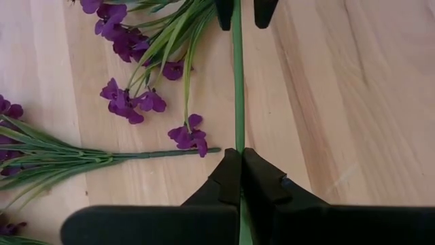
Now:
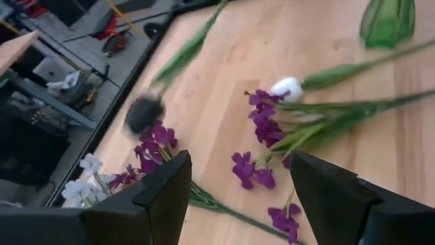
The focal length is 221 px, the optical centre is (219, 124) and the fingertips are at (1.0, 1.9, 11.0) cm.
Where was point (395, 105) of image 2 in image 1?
out of view
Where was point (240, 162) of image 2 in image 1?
[112, 96]
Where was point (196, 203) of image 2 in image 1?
[88, 167]
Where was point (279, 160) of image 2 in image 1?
[158, 74]
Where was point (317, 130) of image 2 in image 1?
[186, 19]
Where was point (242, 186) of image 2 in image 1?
[130, 122]
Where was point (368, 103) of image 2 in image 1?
out of view
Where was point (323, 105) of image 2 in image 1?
out of view
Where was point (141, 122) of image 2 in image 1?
out of view
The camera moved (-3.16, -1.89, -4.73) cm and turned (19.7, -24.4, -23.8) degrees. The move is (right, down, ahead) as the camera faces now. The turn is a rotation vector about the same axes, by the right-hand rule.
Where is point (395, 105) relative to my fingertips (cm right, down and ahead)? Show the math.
In image 1: out of view, so can't triangulate
Estimated depth ≈ 25.6 cm
Right of the camera ≈ 20.7 cm
Down from the camera ≈ -2.3 cm
Offset = (right, down, depth) - fingertips = (20.7, -2.3, 25.6) - (1.0, 1.9, 11.0) = (19.7, -4.2, 14.6) cm
Between the fingers? no
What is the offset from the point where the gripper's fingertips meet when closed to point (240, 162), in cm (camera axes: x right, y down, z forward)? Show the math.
In image 1: (112, 96)
Lens distortion: small
Without the rotation = (112, 96) rotated by (-19.7, 24.4, 23.8) degrees = (215, 152)
Disparity in x = 215 - 240 = -25 px
Pixels from centre = 215 - 219 = -4 px
Depth = (focal length * move right - pixels from centre * move ahead) / disparity = (221 * (-3.16) - (-4) * (-4.73)) / (-25) = (-698.36 - 18.92) / (-25) = -717.28 / (-25) = 28.7 cm
Right of the camera = (x - centre x) * depth / focal length = (240 - 219) * 28.7 / 221 = 2.7 cm
Down from the camera = (y - centre y) * depth / focal length = (162 - 124) * 28.7 / 221 = 4.9 cm
Offset = (right, down, depth) - fingertips = (2.7, 4.9, 28.7) - (1.0, 1.9, 11.0) = (1.7, 3.0, 17.7) cm
Between the fingers? no
